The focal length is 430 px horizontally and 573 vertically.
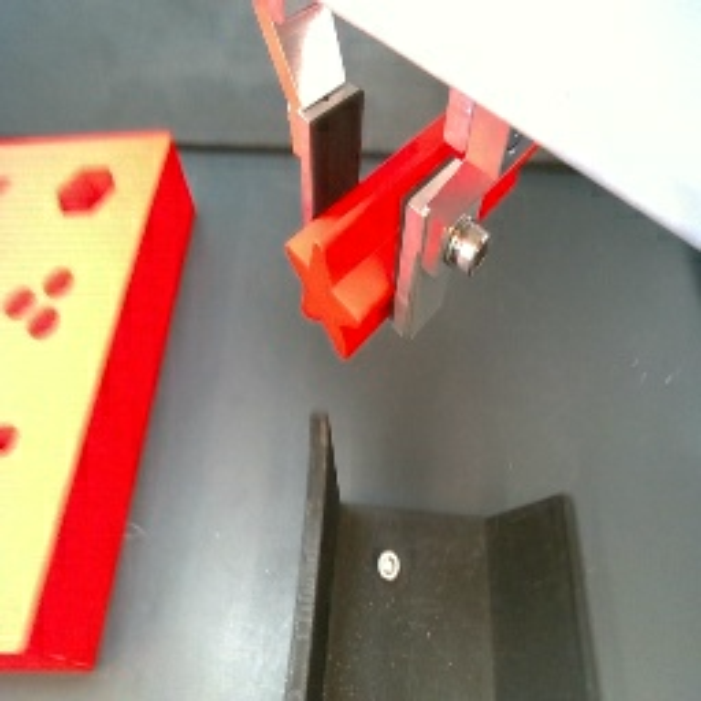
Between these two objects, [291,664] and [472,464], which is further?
[472,464]

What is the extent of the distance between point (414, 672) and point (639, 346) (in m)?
0.189

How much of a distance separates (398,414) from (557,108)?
0.180 m

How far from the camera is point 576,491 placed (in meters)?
0.214

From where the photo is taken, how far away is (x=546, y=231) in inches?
11.43

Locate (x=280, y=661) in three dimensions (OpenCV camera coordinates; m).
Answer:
(-0.027, 0.102, 0.189)

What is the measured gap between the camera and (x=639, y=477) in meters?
0.214

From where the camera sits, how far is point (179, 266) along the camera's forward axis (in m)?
0.291

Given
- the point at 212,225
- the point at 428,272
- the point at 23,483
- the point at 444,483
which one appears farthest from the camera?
the point at 212,225

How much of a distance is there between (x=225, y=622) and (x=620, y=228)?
0.302 metres

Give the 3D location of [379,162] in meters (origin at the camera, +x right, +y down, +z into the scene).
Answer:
(0.028, -0.110, 0.330)

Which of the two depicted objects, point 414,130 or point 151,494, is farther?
point 414,130

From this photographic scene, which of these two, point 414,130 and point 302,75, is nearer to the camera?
point 302,75

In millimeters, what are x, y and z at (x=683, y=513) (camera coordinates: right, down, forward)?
(165, 58, 206)

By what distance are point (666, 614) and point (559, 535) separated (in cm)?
6.6

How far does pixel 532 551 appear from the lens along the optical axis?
0.179 m

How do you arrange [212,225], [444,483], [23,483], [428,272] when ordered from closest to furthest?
[428,272]
[23,483]
[444,483]
[212,225]

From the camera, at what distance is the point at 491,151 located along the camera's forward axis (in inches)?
4.14

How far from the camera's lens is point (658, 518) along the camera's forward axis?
205mm

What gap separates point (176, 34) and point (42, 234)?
166mm

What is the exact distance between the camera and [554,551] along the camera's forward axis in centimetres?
17.1

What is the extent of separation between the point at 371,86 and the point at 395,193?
0.205 m

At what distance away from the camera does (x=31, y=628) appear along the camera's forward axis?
15.6 centimetres
